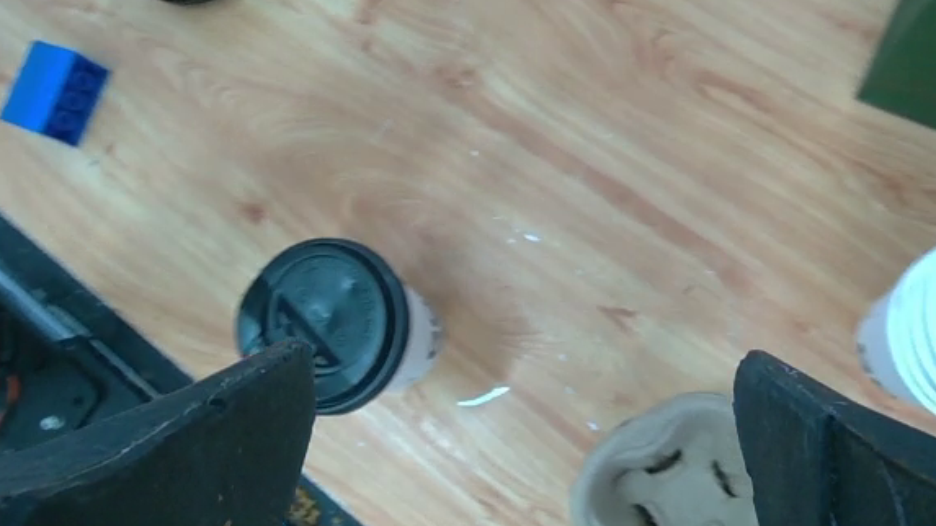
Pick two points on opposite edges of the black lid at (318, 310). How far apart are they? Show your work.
True span ≈ 8.5 cm
Edge pixels: (265, 269), (395, 370)
Span in the image = √((395 - 265)² + (370 - 269)²) = 165 px
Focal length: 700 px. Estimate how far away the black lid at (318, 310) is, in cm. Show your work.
Distance from the camera = focal length × true span / span in the image = 700 × 8.5 / 165 = 36.1 cm
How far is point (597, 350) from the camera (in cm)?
44.2
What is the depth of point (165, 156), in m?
0.509
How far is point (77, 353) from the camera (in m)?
0.493
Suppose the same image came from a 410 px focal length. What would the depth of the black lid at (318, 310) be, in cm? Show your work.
Distance from the camera = focal length × true span / span in the image = 410 × 8.5 / 165 = 21.1 cm
